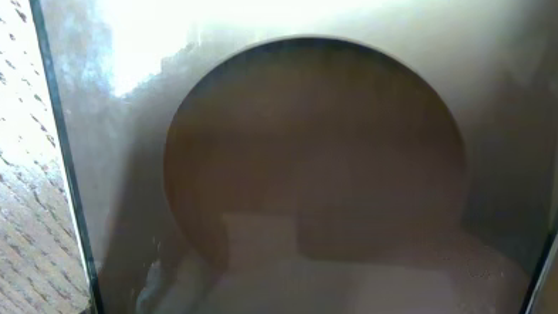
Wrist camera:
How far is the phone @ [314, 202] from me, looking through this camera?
8.0 cm.
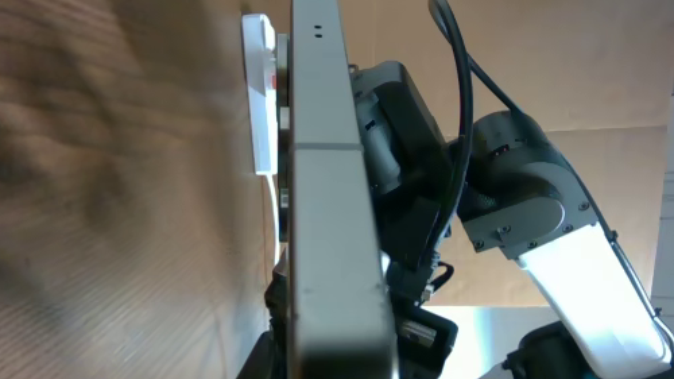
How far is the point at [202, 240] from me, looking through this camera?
40.1 cm.
